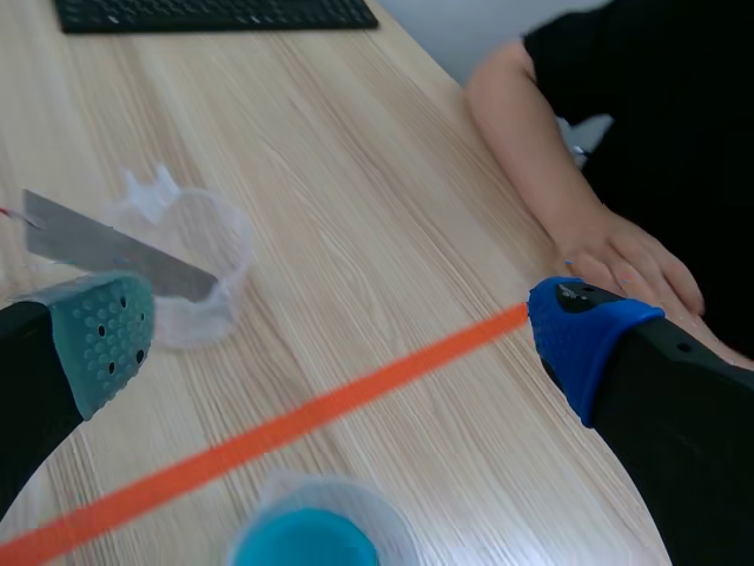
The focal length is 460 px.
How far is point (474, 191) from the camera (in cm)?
52.3
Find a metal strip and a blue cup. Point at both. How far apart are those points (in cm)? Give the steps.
Metal strip: at (112, 250), depth ≈ 27.4 cm
Blue cup: at (309, 534), depth ≈ 26.3 cm
Difference in the image plane ≈ 20.3 cm
Depth difference = 27.4 - 26.3 = 1.1 cm
Distance = sqrt(difference in the image plane^2 + depth difference^2) = sqrt(20.3^2 + 1.1^2) = 20.3 cm
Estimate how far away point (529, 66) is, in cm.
54.6
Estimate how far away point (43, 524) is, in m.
0.259
